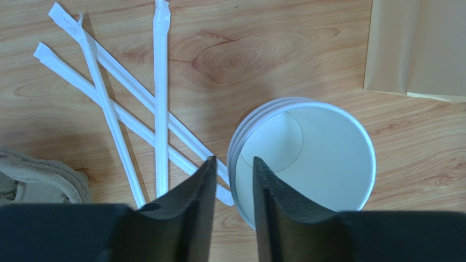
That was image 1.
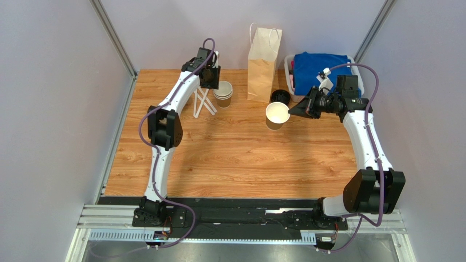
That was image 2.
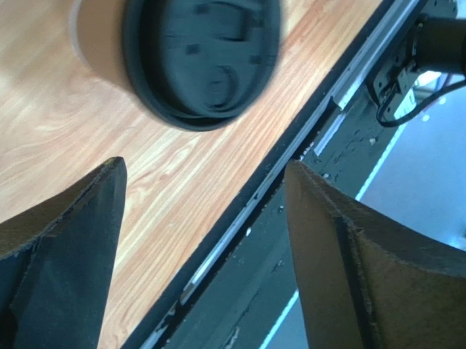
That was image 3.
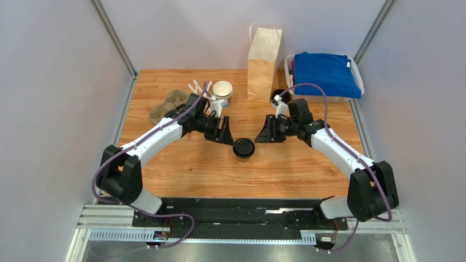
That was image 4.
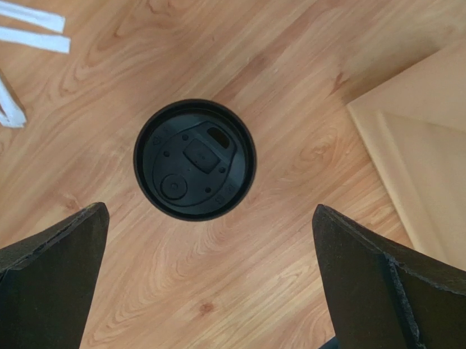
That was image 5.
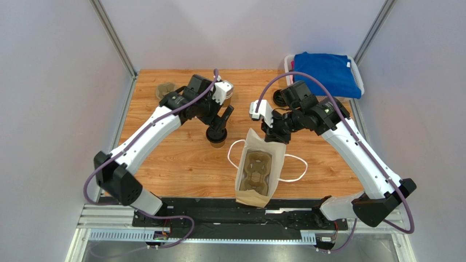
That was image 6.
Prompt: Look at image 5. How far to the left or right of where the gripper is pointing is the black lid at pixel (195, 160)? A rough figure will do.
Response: Left 1 centimetre

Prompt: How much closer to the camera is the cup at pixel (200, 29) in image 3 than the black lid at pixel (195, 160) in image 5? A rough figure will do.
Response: 8 centimetres

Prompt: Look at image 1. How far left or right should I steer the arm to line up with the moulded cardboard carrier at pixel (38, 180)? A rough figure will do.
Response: Left 15 centimetres

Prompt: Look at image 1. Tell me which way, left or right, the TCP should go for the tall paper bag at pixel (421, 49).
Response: Right

